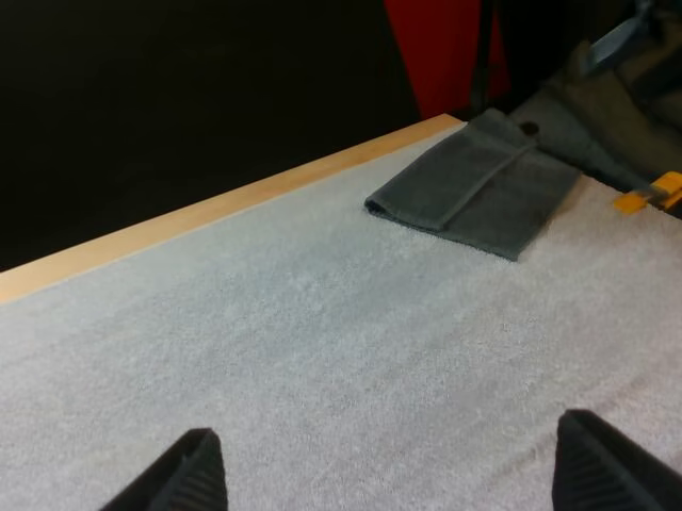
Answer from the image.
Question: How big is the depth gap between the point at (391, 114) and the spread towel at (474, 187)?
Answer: 14.8 inches

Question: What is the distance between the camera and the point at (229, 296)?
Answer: 23.1 inches

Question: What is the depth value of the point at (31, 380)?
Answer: 20.3 inches

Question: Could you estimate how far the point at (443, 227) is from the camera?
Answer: 25.4 inches

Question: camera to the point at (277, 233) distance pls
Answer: 26.0 inches

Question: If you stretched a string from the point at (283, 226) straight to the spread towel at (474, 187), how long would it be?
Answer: 8.1 inches

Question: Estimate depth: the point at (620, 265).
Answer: 23.6 inches

